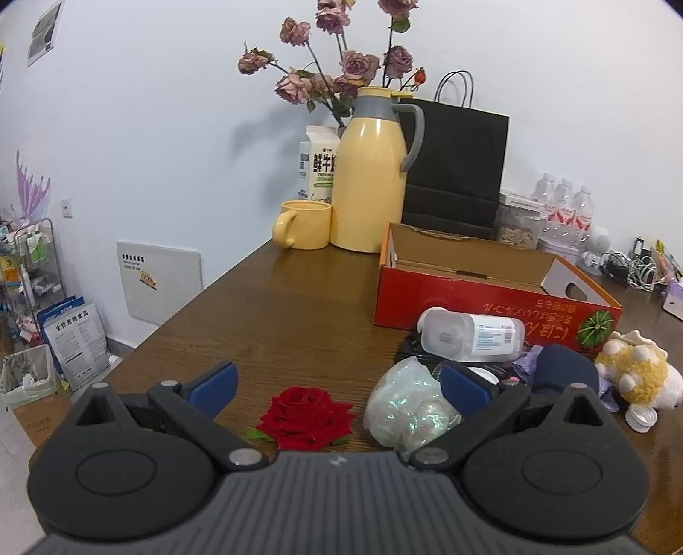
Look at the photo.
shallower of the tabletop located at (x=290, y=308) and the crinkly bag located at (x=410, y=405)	The crinkly bag.
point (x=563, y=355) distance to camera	23.3 cm.
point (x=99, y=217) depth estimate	98.6 cm.
